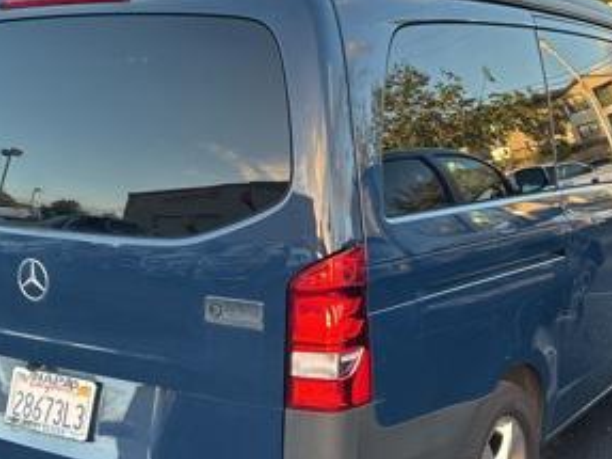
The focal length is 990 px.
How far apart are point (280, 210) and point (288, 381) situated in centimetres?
41

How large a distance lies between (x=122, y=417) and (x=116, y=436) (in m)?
0.06

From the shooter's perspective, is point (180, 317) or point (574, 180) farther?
point (574, 180)

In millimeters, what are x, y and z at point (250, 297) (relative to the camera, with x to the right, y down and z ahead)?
(-135, 166, 2405)

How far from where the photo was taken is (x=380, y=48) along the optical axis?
2.65 metres

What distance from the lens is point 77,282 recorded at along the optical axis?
265 cm

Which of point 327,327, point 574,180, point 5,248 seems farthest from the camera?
point 574,180

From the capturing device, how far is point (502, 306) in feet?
9.96

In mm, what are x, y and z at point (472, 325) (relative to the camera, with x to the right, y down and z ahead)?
(479, 278, 2872)

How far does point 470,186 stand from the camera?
2.97 meters

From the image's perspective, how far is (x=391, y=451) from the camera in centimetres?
256

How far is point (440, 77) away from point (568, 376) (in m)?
1.38

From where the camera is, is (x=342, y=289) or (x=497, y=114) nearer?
(x=342, y=289)

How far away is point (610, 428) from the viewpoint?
5.01 metres

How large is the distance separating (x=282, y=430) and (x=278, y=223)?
51 centimetres

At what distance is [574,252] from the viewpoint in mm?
3614

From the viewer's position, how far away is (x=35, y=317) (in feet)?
9.00

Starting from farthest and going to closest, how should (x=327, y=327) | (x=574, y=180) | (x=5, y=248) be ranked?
(x=574, y=180), (x=5, y=248), (x=327, y=327)

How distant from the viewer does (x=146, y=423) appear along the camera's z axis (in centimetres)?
260

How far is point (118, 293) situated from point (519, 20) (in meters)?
1.77

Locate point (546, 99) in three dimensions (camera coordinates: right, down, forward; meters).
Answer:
(0.86, -0.46, 3.58)

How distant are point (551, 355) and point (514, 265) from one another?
1.68ft
